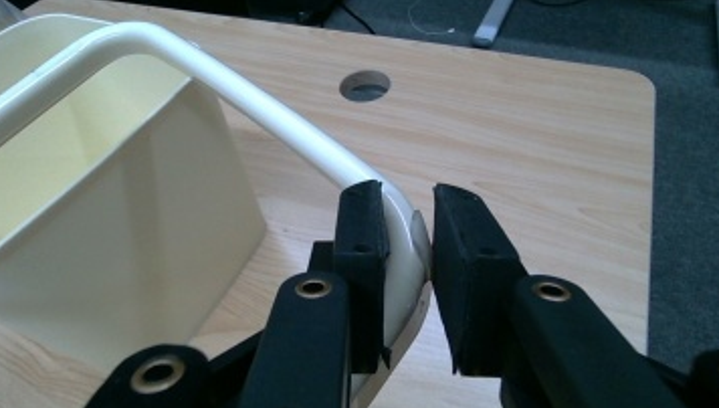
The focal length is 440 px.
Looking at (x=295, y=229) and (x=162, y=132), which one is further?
(x=295, y=229)

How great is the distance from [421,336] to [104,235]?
179mm

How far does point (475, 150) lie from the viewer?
35.4 centimetres

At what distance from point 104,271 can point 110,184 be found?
1.76 inches

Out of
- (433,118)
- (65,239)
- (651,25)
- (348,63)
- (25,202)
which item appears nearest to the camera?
(65,239)

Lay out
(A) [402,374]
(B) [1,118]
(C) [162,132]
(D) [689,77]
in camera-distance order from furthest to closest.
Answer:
1. (D) [689,77]
2. (A) [402,374]
3. (C) [162,132]
4. (B) [1,118]

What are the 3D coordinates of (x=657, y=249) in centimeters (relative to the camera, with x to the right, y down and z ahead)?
(67.1, 10.2, 97.1)

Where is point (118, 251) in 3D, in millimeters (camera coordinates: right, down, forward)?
(-114, 22, 211)

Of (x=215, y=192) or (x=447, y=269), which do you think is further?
(x=215, y=192)

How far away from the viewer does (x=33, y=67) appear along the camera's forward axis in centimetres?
28.3

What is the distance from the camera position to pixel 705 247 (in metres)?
0.960

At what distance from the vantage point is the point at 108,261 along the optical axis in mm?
208

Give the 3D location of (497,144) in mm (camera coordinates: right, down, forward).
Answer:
(113, -49, 355)

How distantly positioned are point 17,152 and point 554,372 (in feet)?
1.147

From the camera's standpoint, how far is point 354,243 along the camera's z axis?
0.076 metres

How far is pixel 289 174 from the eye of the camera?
362mm

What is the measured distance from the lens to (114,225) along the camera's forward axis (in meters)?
0.204

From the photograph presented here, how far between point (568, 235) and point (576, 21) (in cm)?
157.2

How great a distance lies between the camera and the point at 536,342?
6.1 centimetres

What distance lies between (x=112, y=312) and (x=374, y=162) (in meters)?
0.212

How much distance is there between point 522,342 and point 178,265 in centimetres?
22.5

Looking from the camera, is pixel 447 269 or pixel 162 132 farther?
pixel 162 132

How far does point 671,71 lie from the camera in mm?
1326
